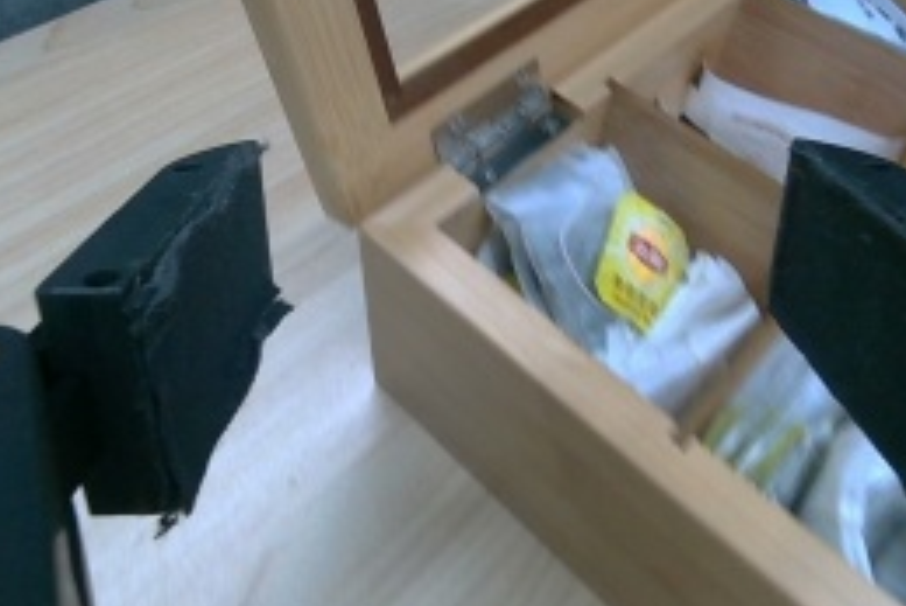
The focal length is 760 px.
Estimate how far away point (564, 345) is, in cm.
15.2
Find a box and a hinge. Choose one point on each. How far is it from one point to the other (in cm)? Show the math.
Box: at (592, 22), depth ≈ 20.9 cm
Hinge: at (515, 120), depth ≈ 19.4 cm
Offset across the image ≈ 3.6 cm
Depth offset = 20.9 − 19.4 = 1.5 cm
Total distance = √(offset across the image² + depth offset²) = √(3.6² + 1.5²) = 3.9 cm
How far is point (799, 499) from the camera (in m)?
0.16
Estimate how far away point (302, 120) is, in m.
0.16
